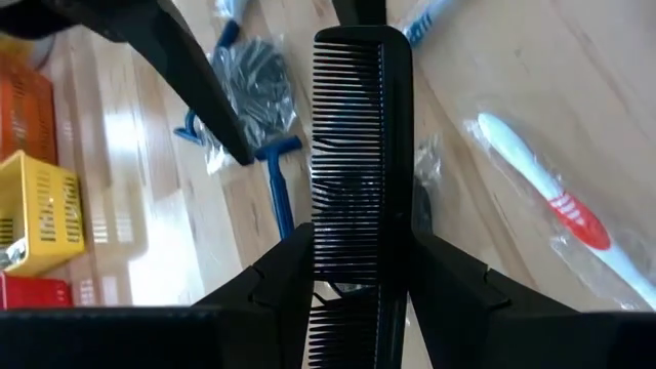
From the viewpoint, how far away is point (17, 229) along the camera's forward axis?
1.312ft

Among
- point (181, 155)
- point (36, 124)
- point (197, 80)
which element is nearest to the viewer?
point (197, 80)

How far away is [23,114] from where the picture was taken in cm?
37.5

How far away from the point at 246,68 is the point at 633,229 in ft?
0.872

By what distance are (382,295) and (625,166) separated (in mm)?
159

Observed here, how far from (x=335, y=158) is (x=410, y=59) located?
1.28 inches

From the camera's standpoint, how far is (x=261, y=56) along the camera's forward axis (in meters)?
0.262

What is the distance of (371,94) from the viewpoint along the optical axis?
0.089 meters

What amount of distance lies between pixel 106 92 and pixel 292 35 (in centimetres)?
24.7

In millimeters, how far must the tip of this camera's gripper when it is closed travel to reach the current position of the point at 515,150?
126

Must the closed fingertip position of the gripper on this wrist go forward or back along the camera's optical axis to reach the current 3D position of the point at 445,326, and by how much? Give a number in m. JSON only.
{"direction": "back", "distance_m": 0.034}

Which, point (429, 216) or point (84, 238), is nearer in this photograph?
point (429, 216)

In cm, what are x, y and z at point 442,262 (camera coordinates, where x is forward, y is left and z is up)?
(7.7, -2.6, -1.8)

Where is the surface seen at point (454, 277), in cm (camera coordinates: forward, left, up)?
(7.1, -2.7, -1.9)

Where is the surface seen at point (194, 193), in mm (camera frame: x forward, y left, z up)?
(294, 121, -5)

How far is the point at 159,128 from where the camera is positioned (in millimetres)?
325

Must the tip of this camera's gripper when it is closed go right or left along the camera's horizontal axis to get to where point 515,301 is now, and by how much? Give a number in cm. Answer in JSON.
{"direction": "right", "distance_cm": 2.4}

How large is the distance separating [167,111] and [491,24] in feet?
0.942

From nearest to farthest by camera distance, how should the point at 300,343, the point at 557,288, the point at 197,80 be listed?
the point at 300,343 < the point at 197,80 < the point at 557,288

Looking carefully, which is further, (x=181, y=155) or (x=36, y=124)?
(x=36, y=124)

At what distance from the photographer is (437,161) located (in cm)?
20.9

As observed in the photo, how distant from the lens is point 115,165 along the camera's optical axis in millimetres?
348

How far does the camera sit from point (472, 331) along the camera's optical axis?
6.4 cm

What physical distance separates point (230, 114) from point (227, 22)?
236mm

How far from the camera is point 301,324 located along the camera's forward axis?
0.082 m

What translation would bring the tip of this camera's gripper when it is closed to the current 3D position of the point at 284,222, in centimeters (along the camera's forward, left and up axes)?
(12.6, 4.3, -0.6)
